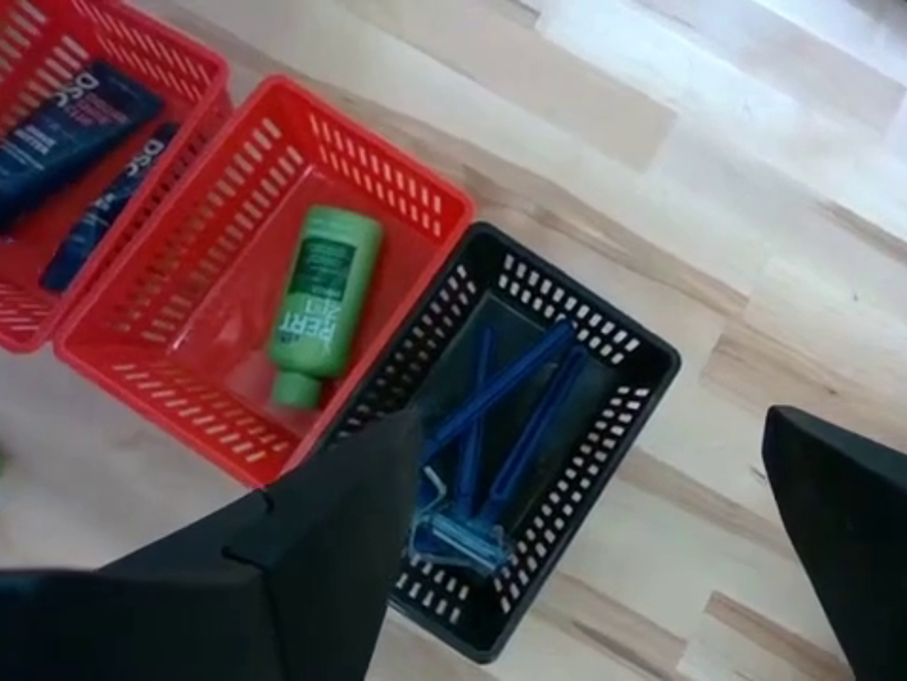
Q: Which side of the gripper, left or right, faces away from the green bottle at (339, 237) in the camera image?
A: right
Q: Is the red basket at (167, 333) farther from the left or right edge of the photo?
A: right
